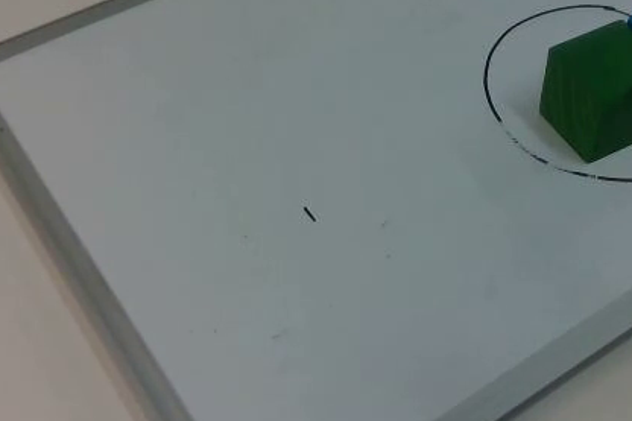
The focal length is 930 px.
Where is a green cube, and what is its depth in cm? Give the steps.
Position in the image: (609, 82)
Opposite edges: (582, 35), (630, 144)
Span in the image = √((630 - 582)² + (144 - 35)²) = 119 px
Real span ≈ 6.6 cm
Distance = focal length · real span / span in the image = 930 · 6.6 / 119 = 51.6 cm
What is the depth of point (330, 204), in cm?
50.4
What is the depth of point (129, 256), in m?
0.48
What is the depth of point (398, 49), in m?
0.59
